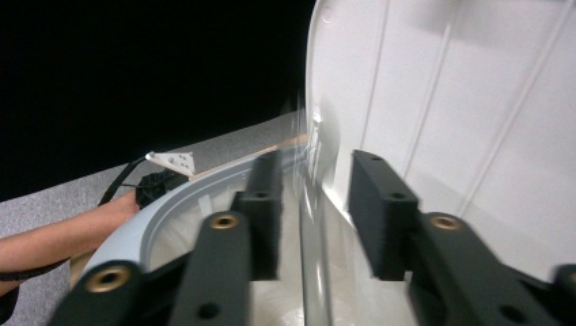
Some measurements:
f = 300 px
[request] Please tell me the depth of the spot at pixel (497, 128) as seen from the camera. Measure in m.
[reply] 0.107 metres
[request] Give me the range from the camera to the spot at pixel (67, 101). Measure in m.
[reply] 1.046 metres
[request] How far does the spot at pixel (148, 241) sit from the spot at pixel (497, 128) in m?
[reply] 0.173 metres
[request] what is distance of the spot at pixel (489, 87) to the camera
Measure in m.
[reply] 0.105 metres
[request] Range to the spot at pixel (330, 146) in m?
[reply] 0.201 metres
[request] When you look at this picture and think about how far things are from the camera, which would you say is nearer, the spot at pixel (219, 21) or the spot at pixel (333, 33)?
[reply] The spot at pixel (333, 33)
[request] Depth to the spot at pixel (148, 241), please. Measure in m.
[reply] 0.163 metres
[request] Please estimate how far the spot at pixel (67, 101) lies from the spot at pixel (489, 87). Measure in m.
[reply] 1.289 metres
